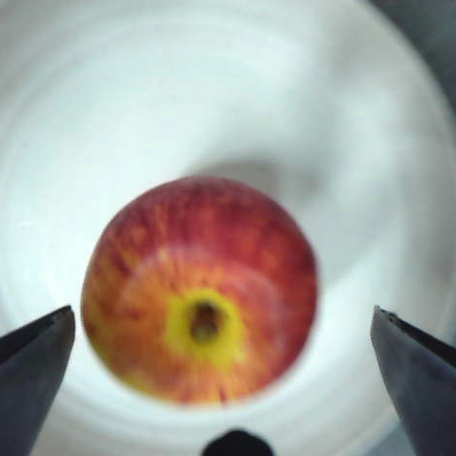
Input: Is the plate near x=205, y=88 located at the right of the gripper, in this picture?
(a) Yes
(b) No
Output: b
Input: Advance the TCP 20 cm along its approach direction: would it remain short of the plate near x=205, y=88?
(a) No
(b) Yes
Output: a
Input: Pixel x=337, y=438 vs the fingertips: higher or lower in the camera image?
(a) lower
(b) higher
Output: a
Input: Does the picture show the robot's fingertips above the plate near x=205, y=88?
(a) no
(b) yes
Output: a
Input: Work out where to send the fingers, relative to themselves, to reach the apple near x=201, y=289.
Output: Left: 1 cm / up: 2 cm / back: 1 cm.
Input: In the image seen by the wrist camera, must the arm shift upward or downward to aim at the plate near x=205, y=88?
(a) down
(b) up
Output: b
